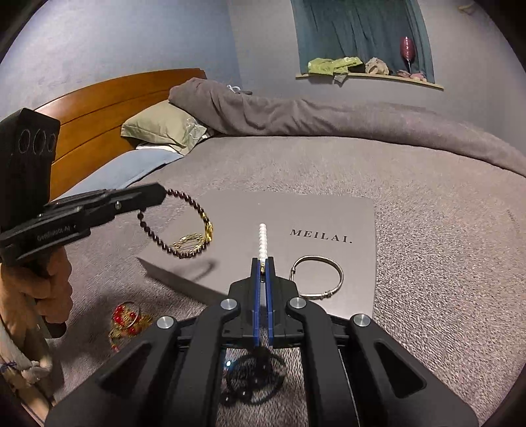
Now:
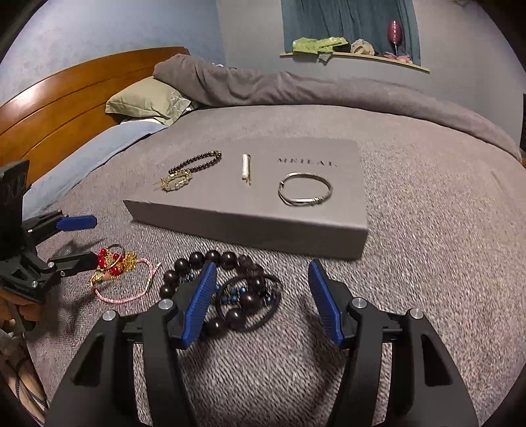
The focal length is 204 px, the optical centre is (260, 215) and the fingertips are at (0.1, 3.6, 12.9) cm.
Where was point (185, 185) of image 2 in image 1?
[198, 254]
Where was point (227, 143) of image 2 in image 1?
[242, 191]
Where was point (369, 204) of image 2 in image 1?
[380, 278]
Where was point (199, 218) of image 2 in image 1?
[213, 295]
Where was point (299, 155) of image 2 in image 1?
[314, 227]
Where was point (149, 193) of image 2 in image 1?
[162, 254]
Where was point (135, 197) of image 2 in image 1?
[148, 255]
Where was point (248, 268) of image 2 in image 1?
[257, 349]
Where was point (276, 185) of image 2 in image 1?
[288, 268]
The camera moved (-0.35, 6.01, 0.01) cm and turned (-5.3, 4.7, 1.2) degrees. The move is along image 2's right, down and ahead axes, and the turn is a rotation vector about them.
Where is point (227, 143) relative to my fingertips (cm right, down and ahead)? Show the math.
Match in image 1: (242, 191)
Lens distortion: too large to triangulate
Estimated depth ≈ 30.3 cm
Right of the camera ≈ -5.3 cm
Down from the camera ≈ -11.4 cm
From the fingertips = (right, down, depth) − fingertips = (-5.3, -11.4, 30.3) − (0.1, 3.6, 12.9) = (-5.4, -15.0, 17.4) cm
Between the fingers? no
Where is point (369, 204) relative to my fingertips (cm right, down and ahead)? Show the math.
Match in image 1: (380, 278)
Lens distortion: too large to triangulate
Estimated depth ≈ 19.8 cm
Right of the camera ≈ 11.7 cm
Down from the camera ≈ -1.2 cm
From the fingertips = (right, down, depth) − fingertips = (11.7, -1.2, 19.8) − (0.1, 3.6, 12.9) = (11.6, -4.8, 6.9) cm
Between the fingers? no
